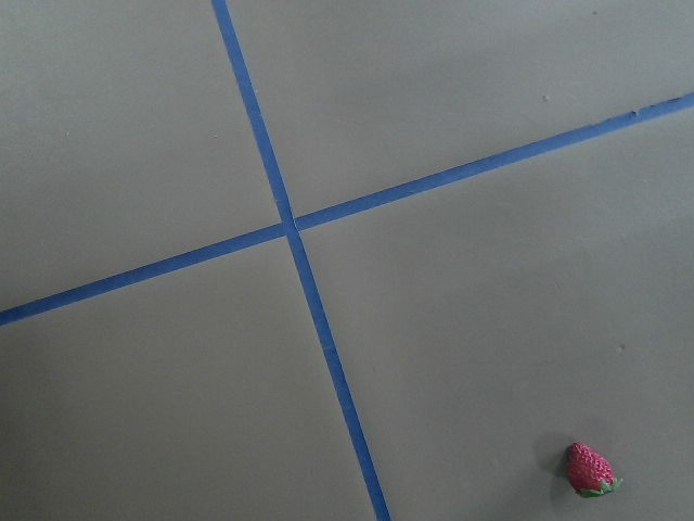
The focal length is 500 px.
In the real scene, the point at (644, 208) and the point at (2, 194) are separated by 47 cm, point to point.
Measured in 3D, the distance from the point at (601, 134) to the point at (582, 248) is 8 cm.
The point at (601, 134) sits 37 cm from the camera.
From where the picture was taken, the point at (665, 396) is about 37 cm away.
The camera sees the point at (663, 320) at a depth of 37 cm.
